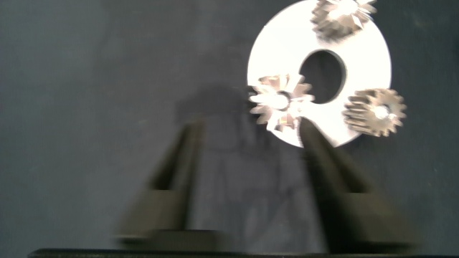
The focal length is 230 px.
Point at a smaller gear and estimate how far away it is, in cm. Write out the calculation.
Position in the image: (281, 89)
Edges: (280, 75), (283, 130)
Span in pixels = √((283 − 280)² + (130 − 75)²) = 55 px
Physical span ≈ 4.7 cm
Distance = focal length × physical span ÷ span in pixels = 230 × 4.7 ÷ 55 = 19.7 cm
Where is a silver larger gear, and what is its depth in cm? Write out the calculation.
Position in the image: (374, 114)
Edges: (375, 89), (375, 135)
Span in pixels = 135 − 89 = 46 px
Physical span ≈ 4.1 cm
Distance = focal length × physical span ÷ span in pixels = 230 × 4.1 ÷ 46 = 20.5 cm
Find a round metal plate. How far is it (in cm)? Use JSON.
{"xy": [287, 42], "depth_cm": 21.0}
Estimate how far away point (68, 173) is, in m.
0.210
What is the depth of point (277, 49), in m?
0.210
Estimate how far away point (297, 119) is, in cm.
19.8
